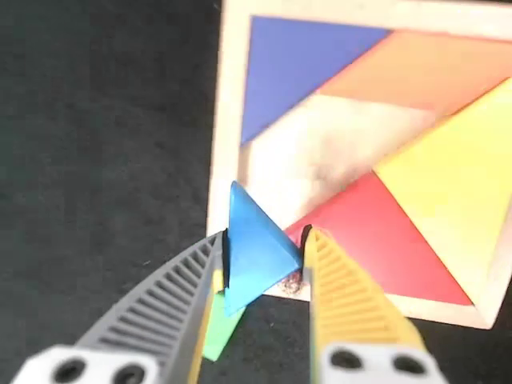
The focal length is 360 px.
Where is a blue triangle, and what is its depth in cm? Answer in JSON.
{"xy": [296, 55], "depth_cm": 13.1}
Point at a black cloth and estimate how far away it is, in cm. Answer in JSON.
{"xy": [107, 80], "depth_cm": 14.6}
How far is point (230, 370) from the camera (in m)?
0.177
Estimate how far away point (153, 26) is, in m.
0.137
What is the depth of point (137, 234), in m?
0.164
